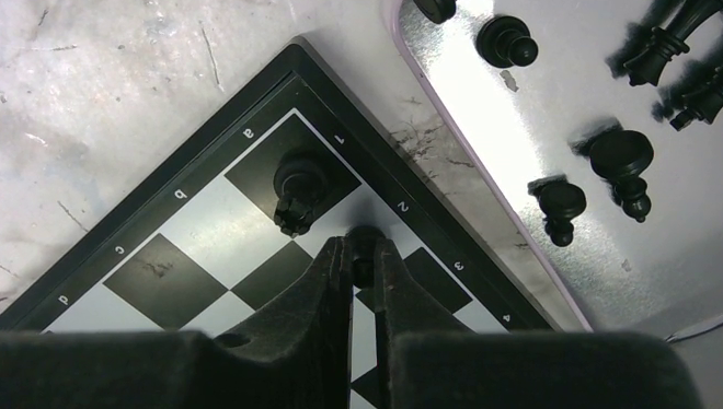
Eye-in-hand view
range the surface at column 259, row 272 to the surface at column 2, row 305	0.112m
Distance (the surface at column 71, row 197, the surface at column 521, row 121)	0.163m
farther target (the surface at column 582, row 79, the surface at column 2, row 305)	the surface at column 2, row 305
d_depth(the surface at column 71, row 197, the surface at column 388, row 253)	0.050m
